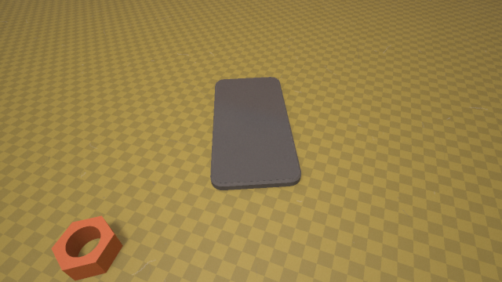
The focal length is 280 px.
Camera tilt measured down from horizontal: 45°
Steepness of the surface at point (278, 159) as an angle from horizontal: 0°
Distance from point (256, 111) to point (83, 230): 17.2cm
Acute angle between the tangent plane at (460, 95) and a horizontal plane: 0°
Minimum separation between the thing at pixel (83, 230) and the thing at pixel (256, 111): 7.4cm
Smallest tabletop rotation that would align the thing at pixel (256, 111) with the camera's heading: 2°
